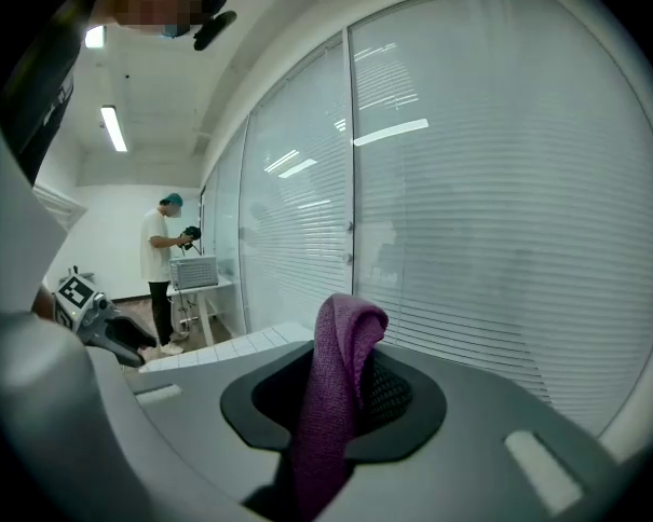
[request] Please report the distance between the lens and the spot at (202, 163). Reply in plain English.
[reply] The range from the camera to the spot at (202, 163) is 3.051m.
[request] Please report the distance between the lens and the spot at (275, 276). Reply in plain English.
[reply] The range from the camera to the spot at (275, 276) is 0.927m.
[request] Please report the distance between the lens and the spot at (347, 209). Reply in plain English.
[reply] The range from the camera to the spot at (347, 209) is 0.549m.
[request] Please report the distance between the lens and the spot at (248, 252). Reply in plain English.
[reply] The range from the camera to the spot at (248, 252) is 1.189m.
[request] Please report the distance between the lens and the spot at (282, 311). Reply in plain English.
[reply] The range from the camera to the spot at (282, 311) is 0.922m.
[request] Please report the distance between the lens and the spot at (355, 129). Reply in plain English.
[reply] The range from the camera to the spot at (355, 129) is 0.493m.
